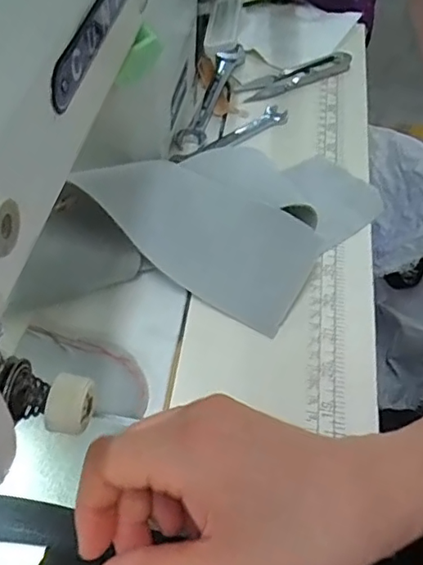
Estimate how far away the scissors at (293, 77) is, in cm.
49.1
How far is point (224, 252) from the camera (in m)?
0.351
